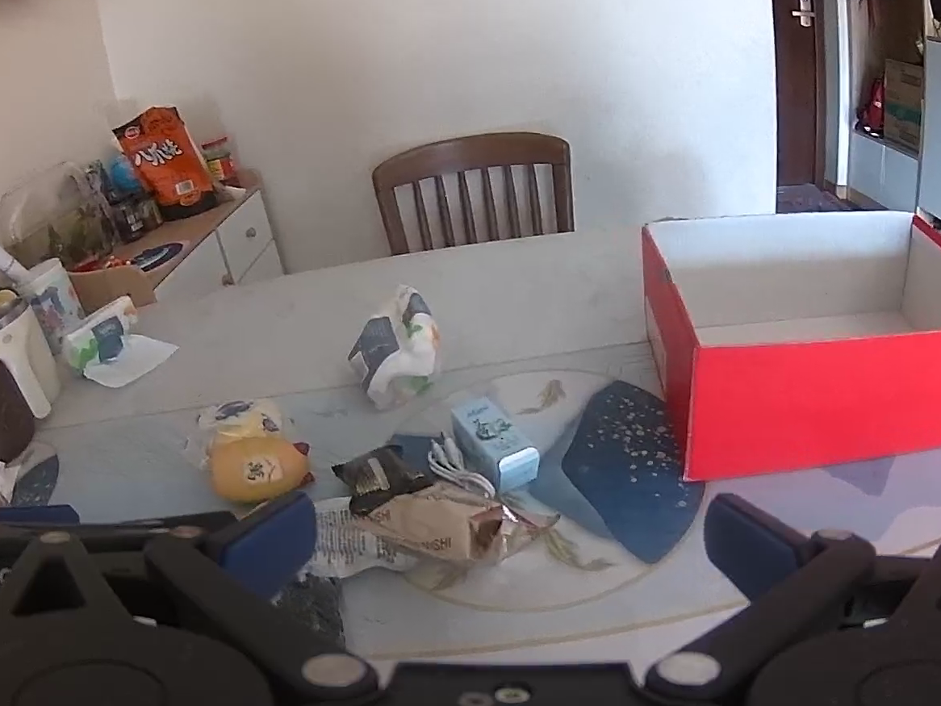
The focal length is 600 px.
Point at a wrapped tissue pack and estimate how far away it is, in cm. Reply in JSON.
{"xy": [398, 346], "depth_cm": 48.5}
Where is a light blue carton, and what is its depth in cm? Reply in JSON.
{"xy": [495, 438], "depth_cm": 41.0}
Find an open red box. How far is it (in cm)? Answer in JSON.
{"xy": [843, 386], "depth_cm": 33.8}
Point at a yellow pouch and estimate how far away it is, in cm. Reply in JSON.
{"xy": [257, 466], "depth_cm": 39.7}
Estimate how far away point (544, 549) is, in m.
0.362
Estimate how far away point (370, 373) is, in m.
0.484
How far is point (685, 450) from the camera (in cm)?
38.3
